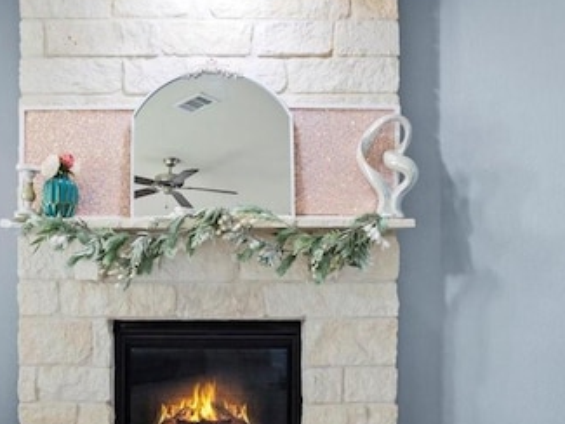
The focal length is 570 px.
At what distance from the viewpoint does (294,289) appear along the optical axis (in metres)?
2.38

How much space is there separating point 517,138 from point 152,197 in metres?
1.50

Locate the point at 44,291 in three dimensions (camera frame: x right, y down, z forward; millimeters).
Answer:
(-986, 325, 2227)

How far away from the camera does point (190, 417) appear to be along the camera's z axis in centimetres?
241

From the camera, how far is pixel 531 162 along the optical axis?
2430 mm

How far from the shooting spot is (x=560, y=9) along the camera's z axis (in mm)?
2433

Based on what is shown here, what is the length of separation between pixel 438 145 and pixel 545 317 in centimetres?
84

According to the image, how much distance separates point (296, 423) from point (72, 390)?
963 mm

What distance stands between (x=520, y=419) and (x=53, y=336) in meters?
1.95

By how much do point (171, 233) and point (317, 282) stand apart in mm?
634

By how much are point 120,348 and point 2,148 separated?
1017 mm

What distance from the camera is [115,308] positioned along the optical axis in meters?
2.27

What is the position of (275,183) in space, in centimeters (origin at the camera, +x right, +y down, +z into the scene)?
(-4, -11, 234)

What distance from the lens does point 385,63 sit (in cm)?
249

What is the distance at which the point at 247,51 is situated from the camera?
243cm

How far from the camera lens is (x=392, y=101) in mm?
2472

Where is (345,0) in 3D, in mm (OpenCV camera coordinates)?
(246, -870, 2501)

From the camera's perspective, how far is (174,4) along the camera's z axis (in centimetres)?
240
